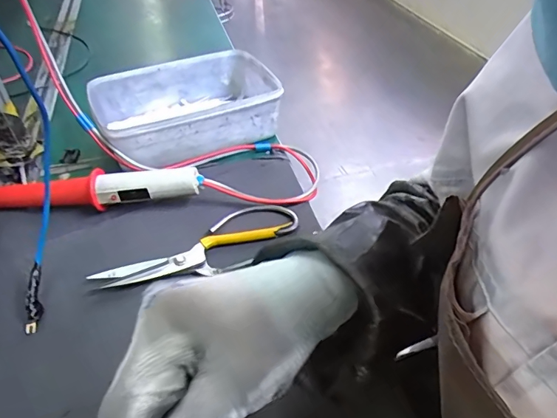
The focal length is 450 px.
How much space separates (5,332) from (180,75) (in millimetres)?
393

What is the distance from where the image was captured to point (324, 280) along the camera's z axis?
0.225 meters

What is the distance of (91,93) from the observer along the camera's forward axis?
0.575 meters

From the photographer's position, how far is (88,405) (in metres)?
0.330

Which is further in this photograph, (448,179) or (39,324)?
(39,324)

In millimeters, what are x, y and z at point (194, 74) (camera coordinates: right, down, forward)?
(-118, -188, 627)

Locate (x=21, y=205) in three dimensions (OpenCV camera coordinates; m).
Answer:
(-0.275, -0.004, 0.479)

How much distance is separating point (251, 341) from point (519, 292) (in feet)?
0.377

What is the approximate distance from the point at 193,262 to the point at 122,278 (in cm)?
6.4

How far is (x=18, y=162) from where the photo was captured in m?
0.512

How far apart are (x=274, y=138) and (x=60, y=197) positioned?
0.265 m

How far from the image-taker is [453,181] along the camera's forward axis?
0.928ft

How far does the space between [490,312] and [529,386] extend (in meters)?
0.033

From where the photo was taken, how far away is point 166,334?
0.604ft

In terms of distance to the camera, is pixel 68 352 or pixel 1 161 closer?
pixel 68 352

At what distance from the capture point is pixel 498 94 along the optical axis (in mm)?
229

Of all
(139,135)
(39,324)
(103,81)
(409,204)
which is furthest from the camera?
(103,81)

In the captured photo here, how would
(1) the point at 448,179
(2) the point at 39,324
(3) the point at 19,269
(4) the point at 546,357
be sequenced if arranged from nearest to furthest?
(4) the point at 546,357 < (1) the point at 448,179 < (2) the point at 39,324 < (3) the point at 19,269

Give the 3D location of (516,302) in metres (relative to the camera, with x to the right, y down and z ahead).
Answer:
(0.099, 0.039, 0.186)

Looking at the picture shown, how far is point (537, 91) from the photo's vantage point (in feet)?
0.695

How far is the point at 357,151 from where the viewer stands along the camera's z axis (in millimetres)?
2335

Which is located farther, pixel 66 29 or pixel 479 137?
pixel 66 29

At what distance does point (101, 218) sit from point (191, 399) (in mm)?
334
